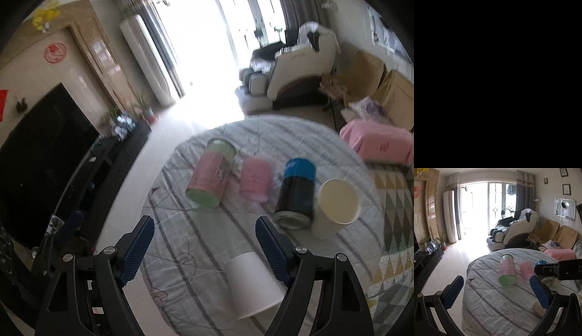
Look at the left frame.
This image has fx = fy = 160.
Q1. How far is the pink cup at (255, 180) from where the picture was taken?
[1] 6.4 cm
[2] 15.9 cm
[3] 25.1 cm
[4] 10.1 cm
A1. 3

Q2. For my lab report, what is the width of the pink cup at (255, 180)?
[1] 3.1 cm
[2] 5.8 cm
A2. 2

